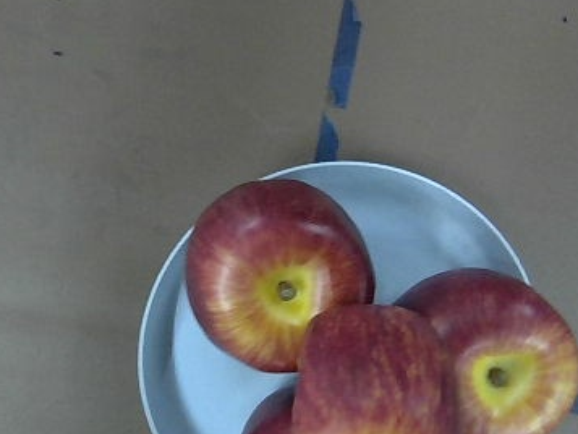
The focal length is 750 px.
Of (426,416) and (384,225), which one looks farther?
(384,225)

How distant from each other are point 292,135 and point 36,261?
13.1 centimetres

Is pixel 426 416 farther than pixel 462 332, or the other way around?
pixel 462 332

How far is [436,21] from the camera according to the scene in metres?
0.344

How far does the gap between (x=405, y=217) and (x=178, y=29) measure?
131 millimetres

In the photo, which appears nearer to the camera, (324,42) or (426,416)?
(426,416)

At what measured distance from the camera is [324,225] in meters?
0.280

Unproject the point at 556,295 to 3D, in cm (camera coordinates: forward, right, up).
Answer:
(36.0, 12.4, -3.7)

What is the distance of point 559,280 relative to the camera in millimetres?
360

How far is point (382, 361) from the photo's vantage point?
23.3cm

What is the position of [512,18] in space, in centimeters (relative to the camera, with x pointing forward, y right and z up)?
(34.6, 9.8, 8.7)

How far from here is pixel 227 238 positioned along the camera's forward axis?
0.908 feet

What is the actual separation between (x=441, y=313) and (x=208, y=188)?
4.66 inches

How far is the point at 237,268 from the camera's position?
0.275 m

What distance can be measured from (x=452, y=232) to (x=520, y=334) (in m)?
0.069

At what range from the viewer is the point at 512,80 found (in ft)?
1.145

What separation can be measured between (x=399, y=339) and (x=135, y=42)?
180mm

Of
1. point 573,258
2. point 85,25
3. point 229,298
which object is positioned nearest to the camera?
point 229,298

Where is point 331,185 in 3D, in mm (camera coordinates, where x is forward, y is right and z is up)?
(330, 18, 14)

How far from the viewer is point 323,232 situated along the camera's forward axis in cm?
27.9

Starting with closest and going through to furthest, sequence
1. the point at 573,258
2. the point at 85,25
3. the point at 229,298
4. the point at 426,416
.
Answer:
1. the point at 426,416
2. the point at 229,298
3. the point at 85,25
4. the point at 573,258

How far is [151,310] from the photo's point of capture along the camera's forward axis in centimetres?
32.6

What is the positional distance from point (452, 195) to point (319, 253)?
0.082 meters
